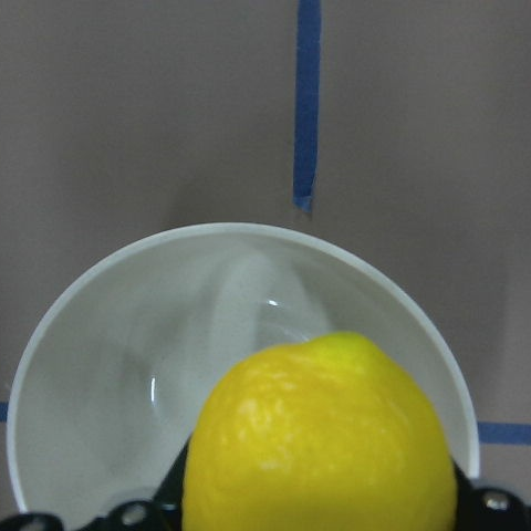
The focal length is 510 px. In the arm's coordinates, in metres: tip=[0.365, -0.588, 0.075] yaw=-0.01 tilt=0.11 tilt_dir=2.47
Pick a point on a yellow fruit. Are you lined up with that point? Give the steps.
Yellow fruit: pixel (322, 441)
Spot straight below the gripper: (310, 386)
Offset right in the picture: about 0.005 m
Offset up in the picture: about 0.020 m, after correcting for the viewing angle (in raw pixels, the point is below the landing spot)
Picture right, in the arm's axes = (cos(yaw), sin(yaw)) = (cos(-0.01), sin(-0.01)) = (1.000, -0.010)
Picture up, in the arm's axes = (-sin(yaw), cos(yaw)) = (0.010, 1.000)
Move = offset right * picture right + offset up * picture up = 0.005 * (1.000, -0.010) + 0.020 * (0.010, 1.000) = (0.005, 0.020) m
Goal = tip + move = (0.365, -0.588) + (0.005, 0.020) = (0.370, -0.568) m
Length of the move = sqrt(0.005^2 + 0.020^2) = 0.021 m
Lined up (within 0.02 m)? 0.021 >= 0.02, so no
